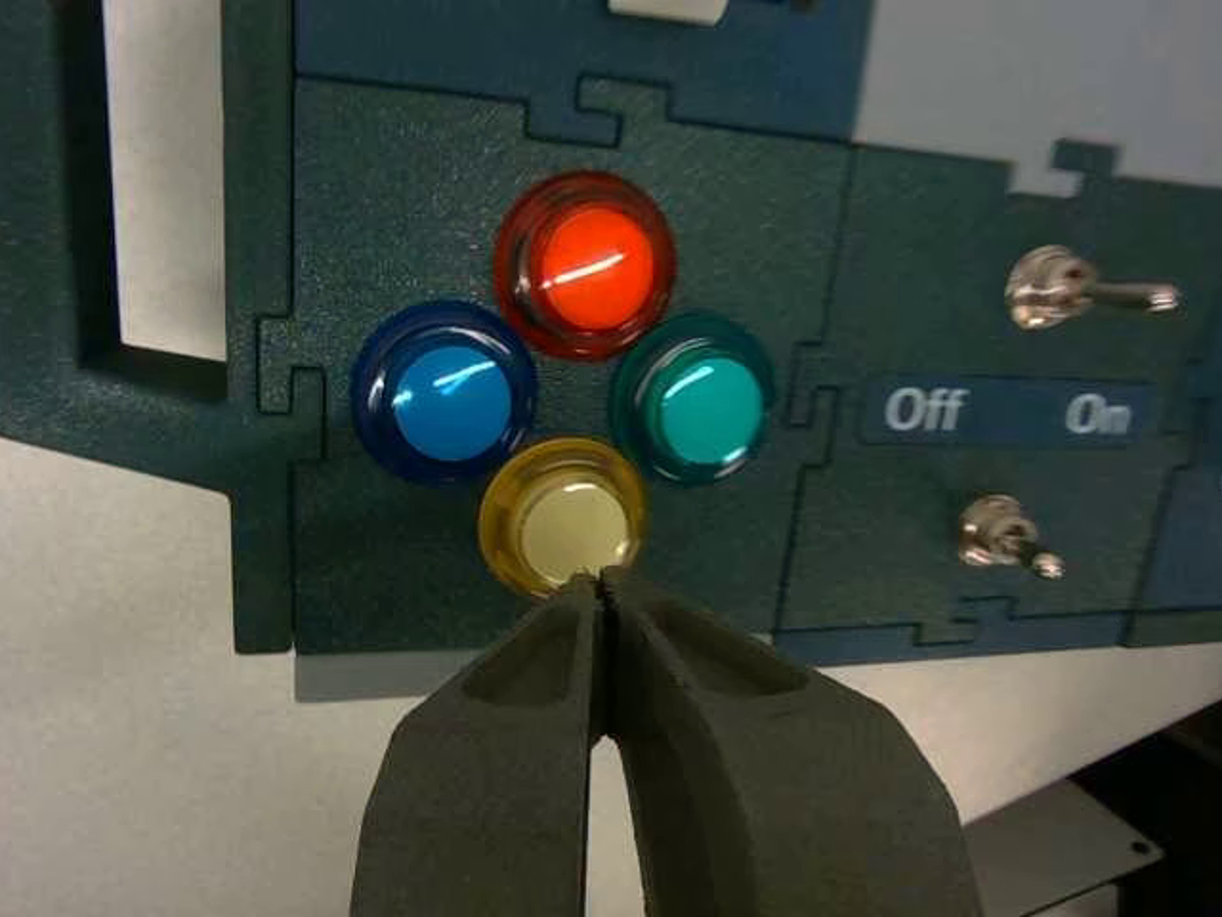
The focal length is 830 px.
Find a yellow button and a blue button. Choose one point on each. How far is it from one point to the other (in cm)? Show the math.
Yellow button: pixel (558, 518), depth ≈ 15.1 cm
Blue button: pixel (445, 392), depth ≈ 13.9 cm
Gap across the image ≈ 2.9 cm
Depth gap = 15.1 - 13.9 = 1.2 cm
Straight-line distance = sqrt(gap across the image^2 + depth gap^2) = sqrt(2.9^2 + 1.2^2) = 3.1 cm
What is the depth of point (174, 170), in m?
0.203
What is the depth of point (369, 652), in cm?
15.7
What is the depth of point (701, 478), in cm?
15.9
